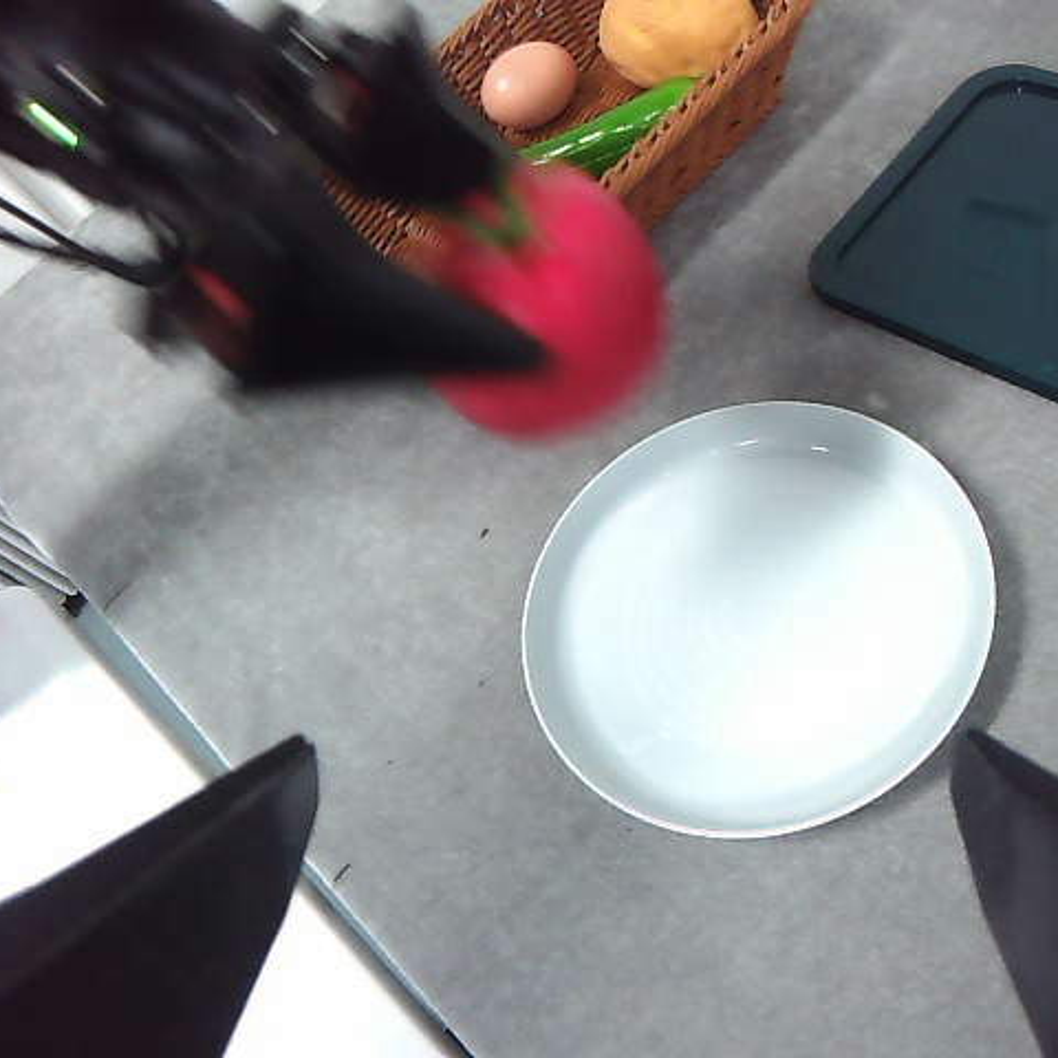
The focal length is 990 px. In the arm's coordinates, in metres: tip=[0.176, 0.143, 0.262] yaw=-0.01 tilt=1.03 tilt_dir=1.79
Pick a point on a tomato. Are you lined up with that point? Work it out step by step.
Tomato: pixel (552, 298)
Spot straight below the gripper: (905, 1052)
Error right in the picture ≈ -0.042 m
Error up in the picture ≈ 0.151 m
Picture right, in the arm's axes = (cos(yaw), sin(yaw)) = (cos(-0.01), sin(-0.01)) = (1.000, -0.010)
Picture up, in the arm's axes = (-sin(yaw), cos(yaw)) = (0.010, 1.000)
Move = error right × picture right + error up × picture up = -0.042 × (1.000, -0.010) + 0.151 × (0.010, 1.000) = (-0.040, 0.151) m
Goal = tip + move = (0.176, 0.143) + (-0.040, 0.151) = (0.136, 0.294) m
Distance to move = √((-0.040)² + 0.151²) = 0.156 m
Lined up (within 0.02 m)? 0.156 ≥ 0.02, so no
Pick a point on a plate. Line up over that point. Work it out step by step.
Plate: pixel (761, 618)
Spot straight below the gripper: (905, 1052)
Error right in the picture ≈ -0.031 m
Error up in the picture ≈ 0.153 m
Picture right, in the arm's axes = (cos(yaw), sin(yaw)) = (cos(-0.01), sin(-0.01)) = (1.000, -0.010)
Picture up, in the arm's axes = (-sin(yaw), cos(yaw)) = (0.010, 1.000)
Move = error right × picture right + error up × picture up = -0.031 × (1.000, -0.010) + 0.153 × (0.010, 1.000) = (-0.029, 0.153) m
Goal = tip + move = (0.176, 0.143) + (-0.029, 0.153) = (0.147, 0.296) m
Distance to move = √((-0.029)² + 0.153²) = 0.156 m
Already lined up (within 0.02 m)? 0.156 ≥ 0.02, so no
